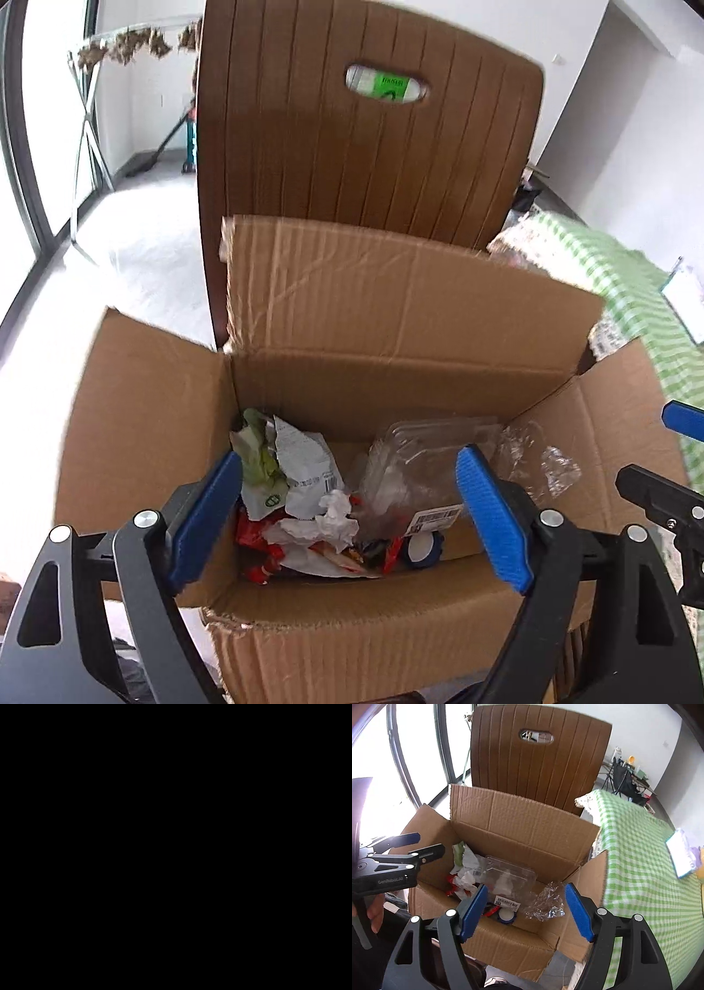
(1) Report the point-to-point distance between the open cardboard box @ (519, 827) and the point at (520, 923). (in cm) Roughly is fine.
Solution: approximately 26 cm
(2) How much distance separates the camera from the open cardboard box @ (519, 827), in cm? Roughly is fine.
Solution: approximately 23 cm
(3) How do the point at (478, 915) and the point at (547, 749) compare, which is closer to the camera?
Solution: the point at (478, 915)
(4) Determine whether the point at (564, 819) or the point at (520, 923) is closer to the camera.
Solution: the point at (564, 819)
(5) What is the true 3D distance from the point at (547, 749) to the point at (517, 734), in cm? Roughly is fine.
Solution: approximately 10 cm
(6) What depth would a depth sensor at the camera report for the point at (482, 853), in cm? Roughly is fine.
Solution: approximately 35 cm
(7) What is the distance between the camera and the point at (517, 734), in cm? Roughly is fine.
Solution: approximately 27 cm
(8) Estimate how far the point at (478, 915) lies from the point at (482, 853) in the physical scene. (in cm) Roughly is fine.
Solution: approximately 29 cm
